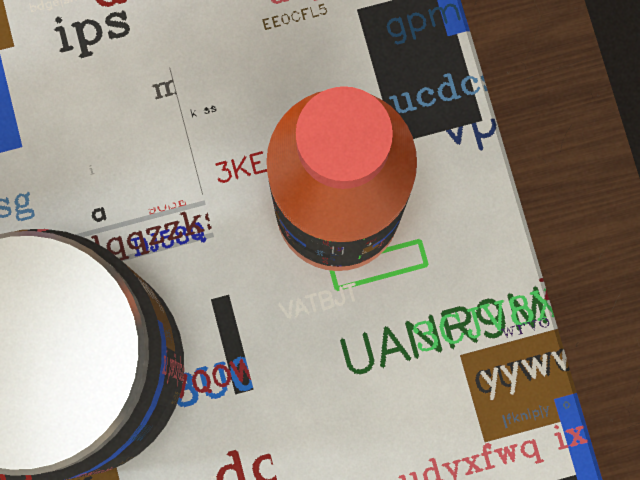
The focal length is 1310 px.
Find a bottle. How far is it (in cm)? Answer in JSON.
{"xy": [340, 177], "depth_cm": 40.4}
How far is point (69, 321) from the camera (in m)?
0.435
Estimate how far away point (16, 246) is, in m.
0.439
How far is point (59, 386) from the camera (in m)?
0.432
